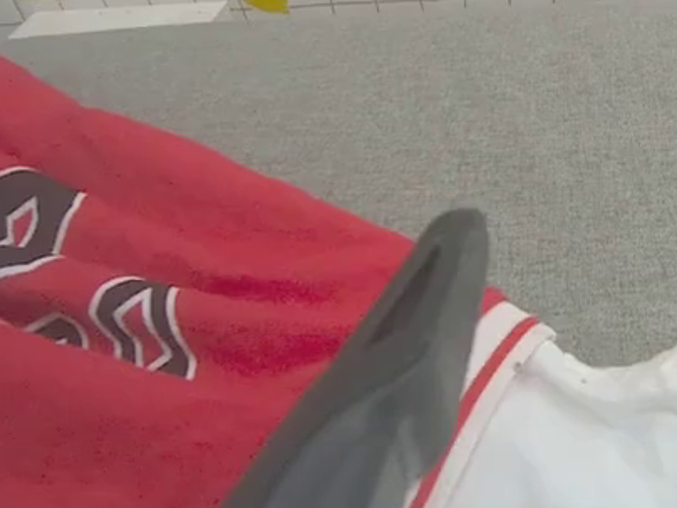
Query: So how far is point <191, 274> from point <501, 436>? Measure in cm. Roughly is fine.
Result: around 10 cm
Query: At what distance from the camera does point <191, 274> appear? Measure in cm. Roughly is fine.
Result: around 26 cm
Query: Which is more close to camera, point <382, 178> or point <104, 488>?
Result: point <104, 488>
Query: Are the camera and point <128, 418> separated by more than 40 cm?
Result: no
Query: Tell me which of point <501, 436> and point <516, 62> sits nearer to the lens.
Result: point <501, 436>
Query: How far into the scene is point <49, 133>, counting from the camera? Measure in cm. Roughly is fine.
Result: around 31 cm
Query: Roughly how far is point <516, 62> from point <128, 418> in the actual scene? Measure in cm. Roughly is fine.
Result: around 20 cm
